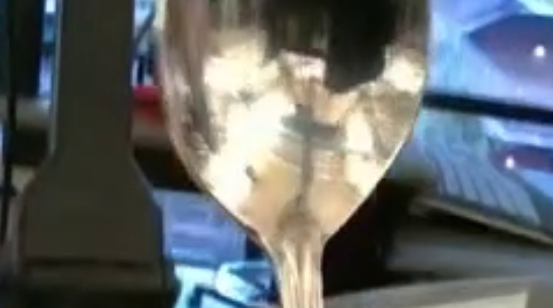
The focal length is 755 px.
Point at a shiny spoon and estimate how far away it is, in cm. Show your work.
Location: (300, 22)
Edges: (165, 128), (412, 128)
Span in pixels = 412 - 165 = 247 px
Physical span ≈ 3.9 cm
Depth = focal length · physical span / span in pixels = 755 · 3.9 / 247 = 11.9 cm
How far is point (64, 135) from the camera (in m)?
0.364
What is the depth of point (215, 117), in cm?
11.6
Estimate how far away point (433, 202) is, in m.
0.737
